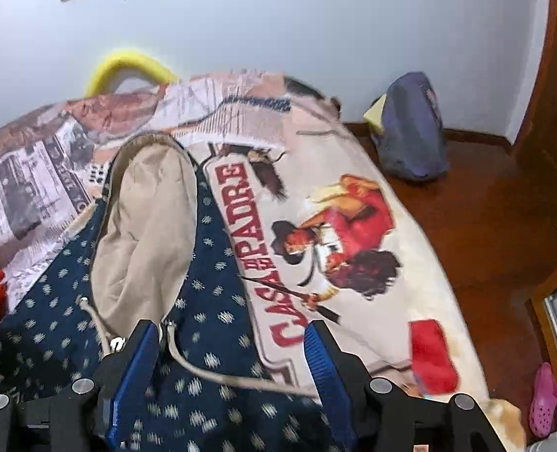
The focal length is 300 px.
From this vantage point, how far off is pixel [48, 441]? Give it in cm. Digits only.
4.7
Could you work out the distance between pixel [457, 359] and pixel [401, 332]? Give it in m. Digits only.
0.085
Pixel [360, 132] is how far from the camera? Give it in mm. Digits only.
1381
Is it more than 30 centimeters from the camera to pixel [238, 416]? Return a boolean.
False
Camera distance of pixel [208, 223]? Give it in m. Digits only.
0.296
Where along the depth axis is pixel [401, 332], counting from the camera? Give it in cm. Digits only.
29.1
